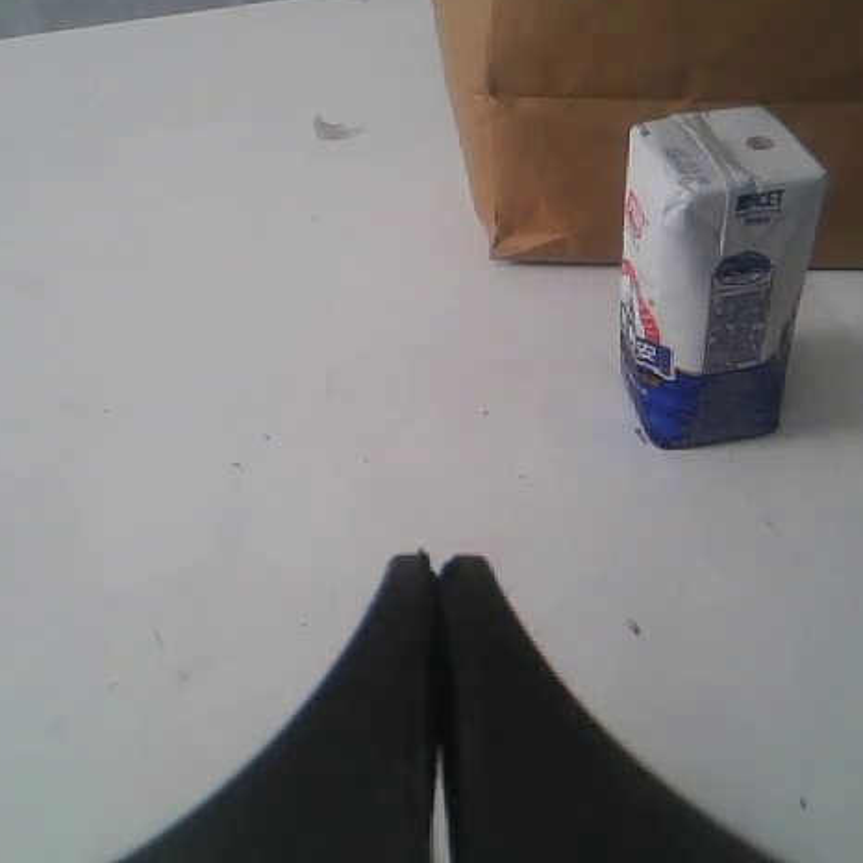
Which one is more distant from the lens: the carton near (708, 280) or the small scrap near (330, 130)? the small scrap
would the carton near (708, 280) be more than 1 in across yes
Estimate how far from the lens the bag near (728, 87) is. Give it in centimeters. around 27.7 cm
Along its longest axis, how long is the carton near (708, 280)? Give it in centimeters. around 9.7 cm
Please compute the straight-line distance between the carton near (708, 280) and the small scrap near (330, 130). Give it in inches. around 11.5 in
